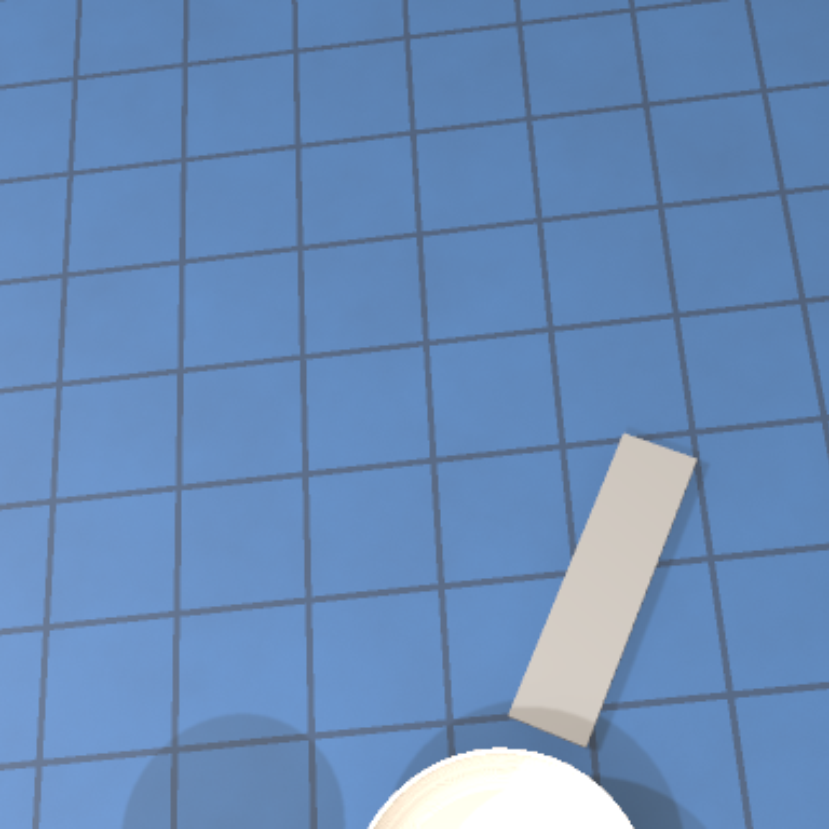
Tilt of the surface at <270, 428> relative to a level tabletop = 0 degrees
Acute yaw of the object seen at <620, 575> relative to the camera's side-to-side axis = 66 degrees
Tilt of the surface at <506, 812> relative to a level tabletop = 0 degrees
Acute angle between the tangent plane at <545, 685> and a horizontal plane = 0 degrees
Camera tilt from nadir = 24 degrees
